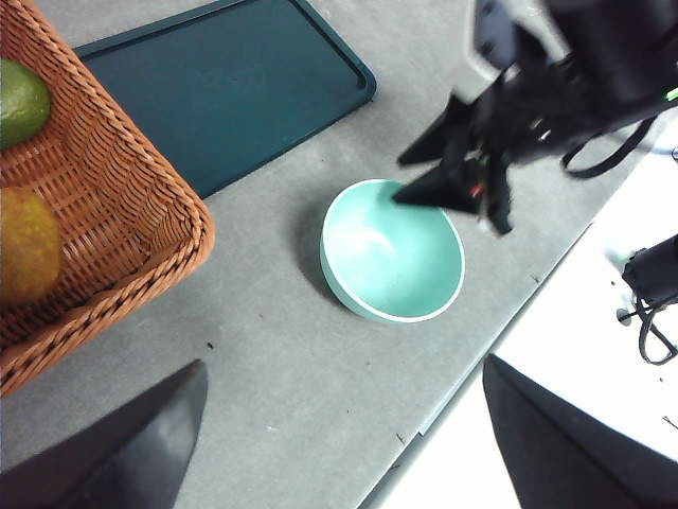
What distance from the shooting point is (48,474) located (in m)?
0.074

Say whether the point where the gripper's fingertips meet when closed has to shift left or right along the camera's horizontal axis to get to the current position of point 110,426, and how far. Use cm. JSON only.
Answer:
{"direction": "left", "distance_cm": 4.4}

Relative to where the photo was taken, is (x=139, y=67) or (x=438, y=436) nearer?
(x=438, y=436)

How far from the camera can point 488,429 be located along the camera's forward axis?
398 mm

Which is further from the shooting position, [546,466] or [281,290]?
[281,290]

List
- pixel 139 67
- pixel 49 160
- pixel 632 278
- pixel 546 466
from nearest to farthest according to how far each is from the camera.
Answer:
pixel 546 466
pixel 49 160
pixel 139 67
pixel 632 278

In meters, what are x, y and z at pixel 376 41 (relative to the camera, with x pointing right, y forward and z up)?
(0.033, 0.540, 0.238)

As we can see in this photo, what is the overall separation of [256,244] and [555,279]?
30.6cm

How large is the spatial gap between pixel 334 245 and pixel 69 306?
0.655 feet

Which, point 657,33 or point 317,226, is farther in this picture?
point 317,226

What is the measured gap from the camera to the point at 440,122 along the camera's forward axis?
37.8 centimetres

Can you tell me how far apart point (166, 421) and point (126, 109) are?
359 millimetres

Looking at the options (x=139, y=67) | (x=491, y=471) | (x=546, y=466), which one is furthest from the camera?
(x=139, y=67)

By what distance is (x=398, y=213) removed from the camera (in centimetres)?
42.0

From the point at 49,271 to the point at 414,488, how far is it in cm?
28.7

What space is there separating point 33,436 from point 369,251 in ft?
0.897

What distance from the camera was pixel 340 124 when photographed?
0.472 metres

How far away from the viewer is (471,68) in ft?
0.960

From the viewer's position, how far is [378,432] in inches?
14.33

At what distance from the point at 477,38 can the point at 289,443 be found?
0.288 m

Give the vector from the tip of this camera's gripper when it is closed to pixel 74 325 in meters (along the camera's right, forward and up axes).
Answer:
(-0.148, 0.139, -0.008)

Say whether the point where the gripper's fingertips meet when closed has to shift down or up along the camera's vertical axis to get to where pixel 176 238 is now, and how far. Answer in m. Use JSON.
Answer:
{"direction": "up", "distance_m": 0.041}

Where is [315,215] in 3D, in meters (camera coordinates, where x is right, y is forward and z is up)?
(-0.028, 0.421, 0.034)

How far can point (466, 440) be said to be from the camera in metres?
0.387

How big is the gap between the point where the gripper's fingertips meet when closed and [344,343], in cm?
26.3

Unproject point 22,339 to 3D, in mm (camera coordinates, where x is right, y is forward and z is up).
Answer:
(-201, 299, -52)

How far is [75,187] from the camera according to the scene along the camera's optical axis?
0.347 m
